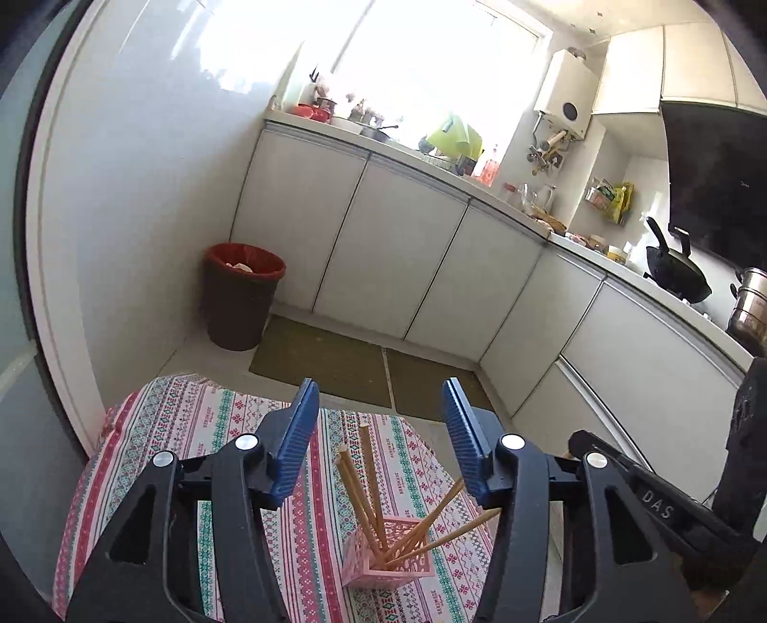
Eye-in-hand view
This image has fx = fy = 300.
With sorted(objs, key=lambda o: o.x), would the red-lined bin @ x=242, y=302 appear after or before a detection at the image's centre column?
Before.

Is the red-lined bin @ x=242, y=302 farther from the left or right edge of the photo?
Right.

